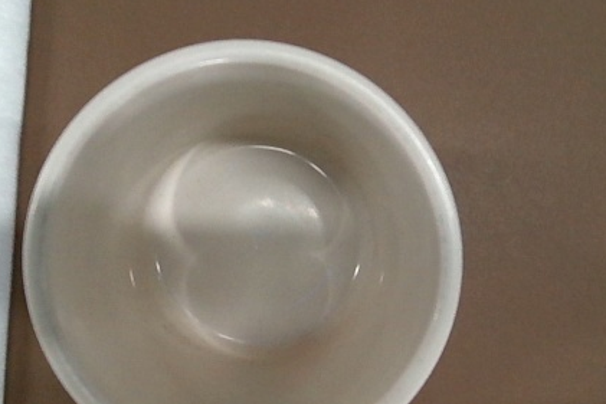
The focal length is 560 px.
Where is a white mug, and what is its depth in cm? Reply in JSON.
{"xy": [242, 240], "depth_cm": 17.7}
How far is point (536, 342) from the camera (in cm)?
20.8
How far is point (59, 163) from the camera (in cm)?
12.2
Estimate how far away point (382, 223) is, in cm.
16.0
